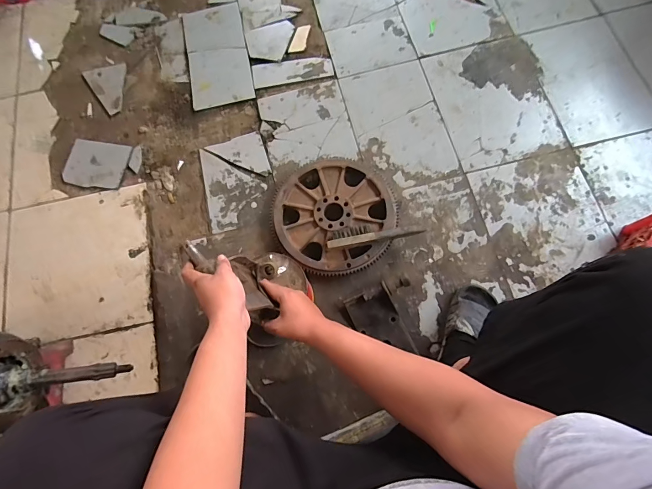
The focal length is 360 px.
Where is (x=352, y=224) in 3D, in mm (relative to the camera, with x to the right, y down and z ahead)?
(64, -48, 868)

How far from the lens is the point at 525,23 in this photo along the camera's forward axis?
3.276 feet

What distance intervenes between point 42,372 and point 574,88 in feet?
4.37

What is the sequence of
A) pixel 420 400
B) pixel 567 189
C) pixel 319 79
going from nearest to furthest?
pixel 420 400 → pixel 567 189 → pixel 319 79

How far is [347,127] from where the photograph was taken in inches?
38.77

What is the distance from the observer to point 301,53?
105.8 centimetres

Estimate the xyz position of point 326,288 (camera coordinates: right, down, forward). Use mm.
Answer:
(1, 107, 871)

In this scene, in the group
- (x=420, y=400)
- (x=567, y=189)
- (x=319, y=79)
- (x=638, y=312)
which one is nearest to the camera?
(x=638, y=312)

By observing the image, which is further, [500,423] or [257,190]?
[257,190]

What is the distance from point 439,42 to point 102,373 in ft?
3.75

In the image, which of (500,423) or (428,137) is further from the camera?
(428,137)

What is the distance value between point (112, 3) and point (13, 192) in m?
0.64

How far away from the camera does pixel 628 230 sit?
31.12 inches

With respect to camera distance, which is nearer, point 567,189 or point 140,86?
point 567,189

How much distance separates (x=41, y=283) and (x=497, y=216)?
3.845 ft

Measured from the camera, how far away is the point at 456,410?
409 millimetres

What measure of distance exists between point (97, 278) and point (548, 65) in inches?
52.58

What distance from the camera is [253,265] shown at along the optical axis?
70.0 cm

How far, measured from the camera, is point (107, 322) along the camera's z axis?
892mm

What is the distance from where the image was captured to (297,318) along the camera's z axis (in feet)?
1.95

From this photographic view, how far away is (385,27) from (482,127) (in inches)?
16.22

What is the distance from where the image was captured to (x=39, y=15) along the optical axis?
107.4 cm

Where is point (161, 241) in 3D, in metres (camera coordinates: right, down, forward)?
(-0.430, -0.008, 0.939)
